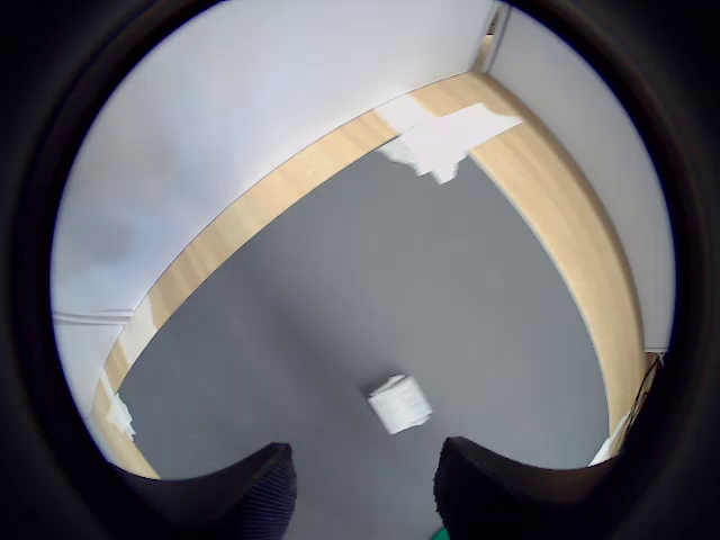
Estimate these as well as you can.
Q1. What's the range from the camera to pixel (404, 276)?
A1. 16.8 cm

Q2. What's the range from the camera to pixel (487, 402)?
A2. 15.7 cm

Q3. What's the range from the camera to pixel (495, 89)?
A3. 19.0 cm

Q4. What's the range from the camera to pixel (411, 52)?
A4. 13.7 cm

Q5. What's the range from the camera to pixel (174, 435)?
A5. 15.6 cm

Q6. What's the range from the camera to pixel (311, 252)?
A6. 17.1 cm

